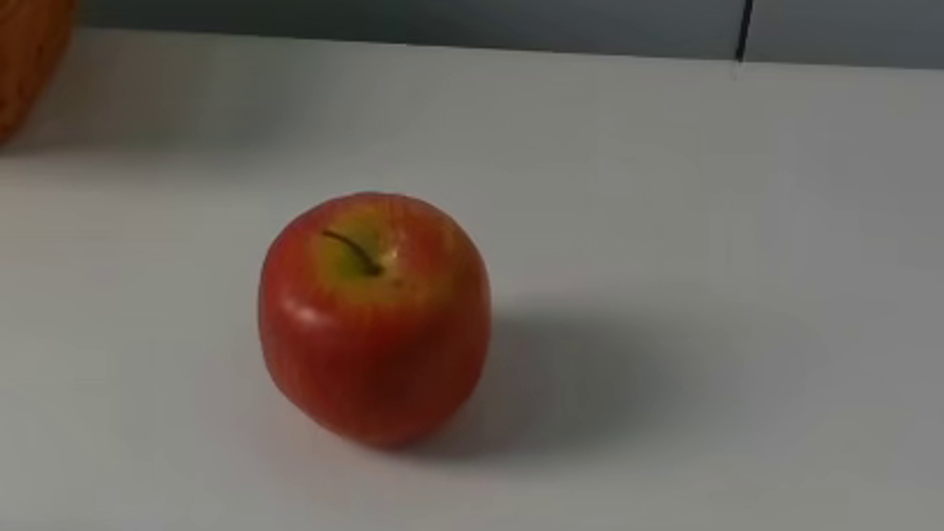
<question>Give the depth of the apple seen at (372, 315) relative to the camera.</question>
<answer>44.4 centimeters</answer>
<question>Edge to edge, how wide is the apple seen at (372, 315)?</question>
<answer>7.5 centimeters</answer>
